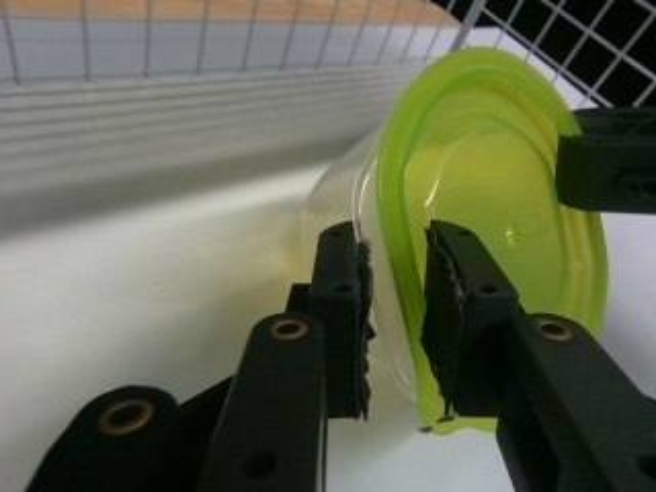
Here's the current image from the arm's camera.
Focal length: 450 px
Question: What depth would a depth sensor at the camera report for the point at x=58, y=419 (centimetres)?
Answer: 11.8 cm.

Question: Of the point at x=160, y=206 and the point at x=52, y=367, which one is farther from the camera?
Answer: The point at x=160, y=206.

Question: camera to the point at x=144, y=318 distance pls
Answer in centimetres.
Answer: 14.2 cm.

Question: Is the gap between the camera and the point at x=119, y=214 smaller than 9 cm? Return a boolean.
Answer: False

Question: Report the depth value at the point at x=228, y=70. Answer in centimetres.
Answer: 24.2 cm.

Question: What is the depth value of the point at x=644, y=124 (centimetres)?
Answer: 14.6 cm.

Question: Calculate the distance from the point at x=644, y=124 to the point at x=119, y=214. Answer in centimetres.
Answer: 18.6 cm.

